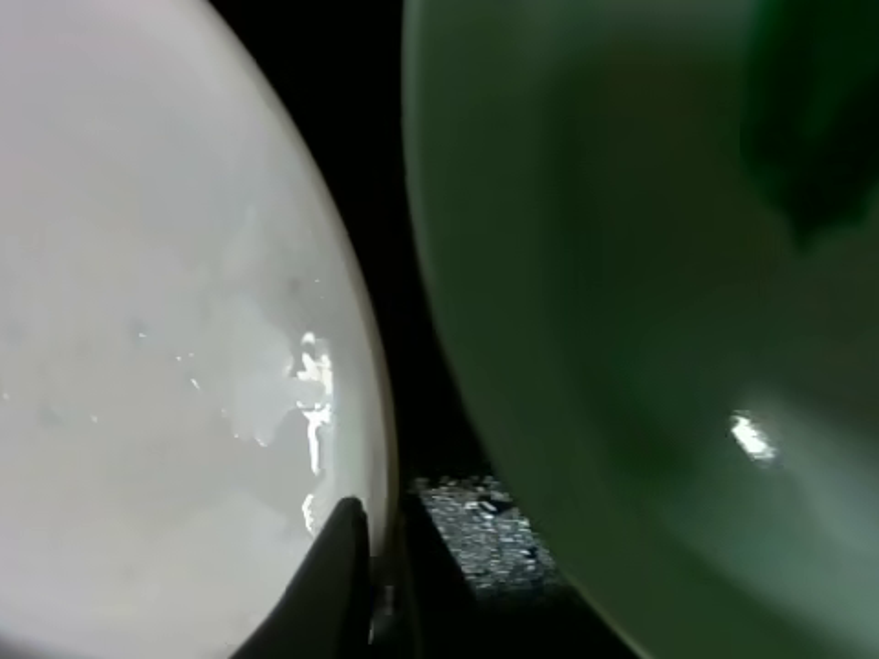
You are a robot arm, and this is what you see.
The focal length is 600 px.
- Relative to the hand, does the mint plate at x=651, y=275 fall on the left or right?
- right
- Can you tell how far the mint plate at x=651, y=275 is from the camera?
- approx. 7.1 cm
